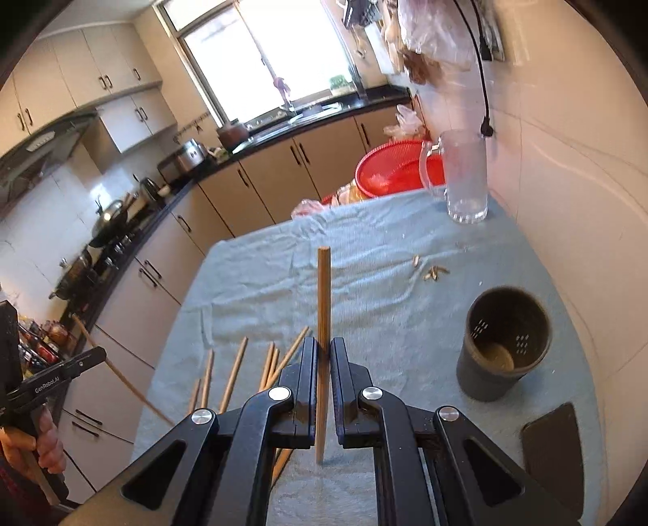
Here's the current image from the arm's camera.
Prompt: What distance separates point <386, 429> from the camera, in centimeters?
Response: 6.1 centimeters.

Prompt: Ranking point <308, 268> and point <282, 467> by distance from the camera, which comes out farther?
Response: Point <308, 268>.

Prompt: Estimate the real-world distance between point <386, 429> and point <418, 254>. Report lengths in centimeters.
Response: 34.7 centimeters.

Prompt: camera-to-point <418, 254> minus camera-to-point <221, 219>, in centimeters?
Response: -130.4 centimeters.

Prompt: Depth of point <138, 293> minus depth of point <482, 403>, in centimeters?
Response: 73.7 centimeters.

